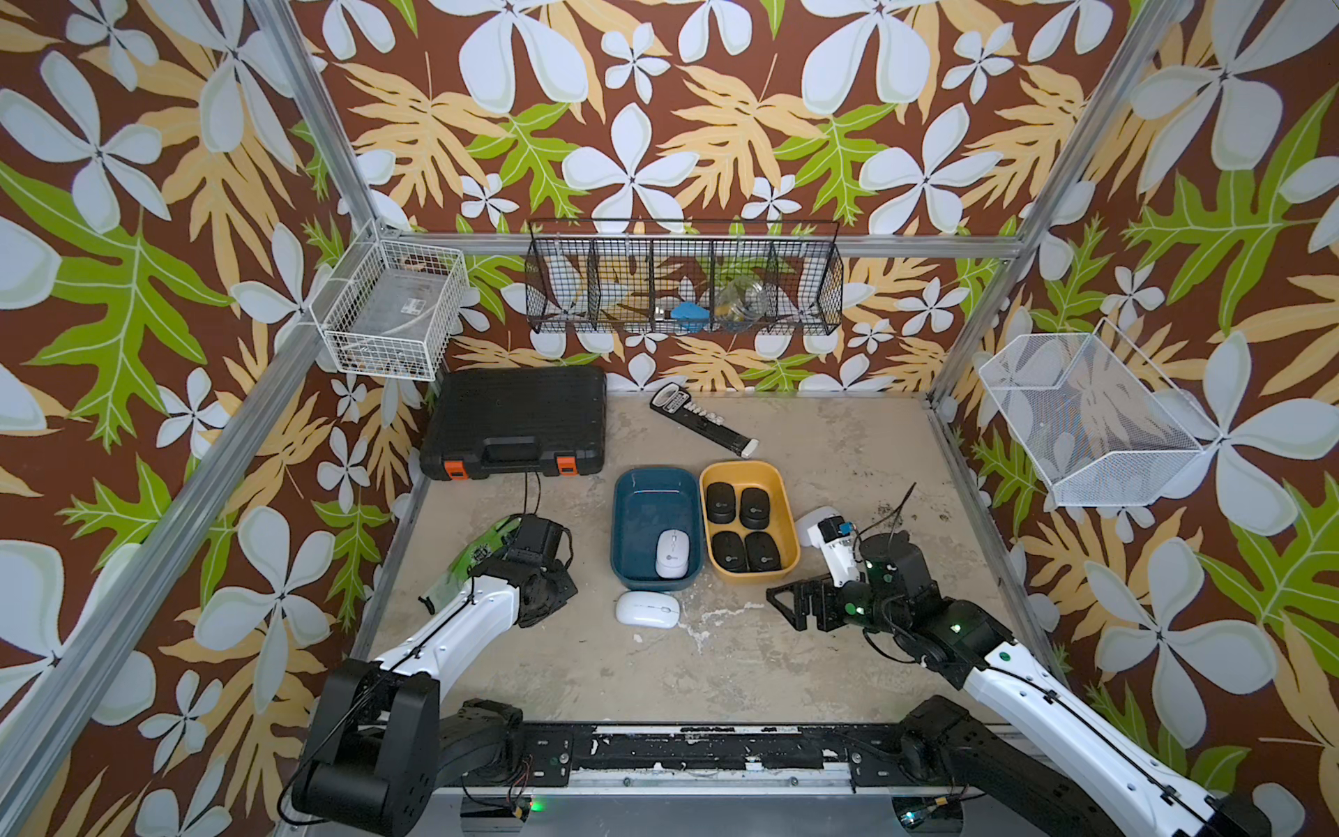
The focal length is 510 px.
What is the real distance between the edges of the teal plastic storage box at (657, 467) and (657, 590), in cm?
23.0
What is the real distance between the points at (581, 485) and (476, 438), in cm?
23.0
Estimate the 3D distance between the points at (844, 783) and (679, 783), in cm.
24.3
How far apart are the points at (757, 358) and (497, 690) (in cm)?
84.8
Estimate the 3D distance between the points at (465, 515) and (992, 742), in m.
0.92
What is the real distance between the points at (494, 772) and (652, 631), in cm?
30.6
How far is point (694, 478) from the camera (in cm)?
99.6
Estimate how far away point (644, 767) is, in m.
0.75
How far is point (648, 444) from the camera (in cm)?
114.0
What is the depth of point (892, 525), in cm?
101.0
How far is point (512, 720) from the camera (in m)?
0.66
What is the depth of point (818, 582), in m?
0.68
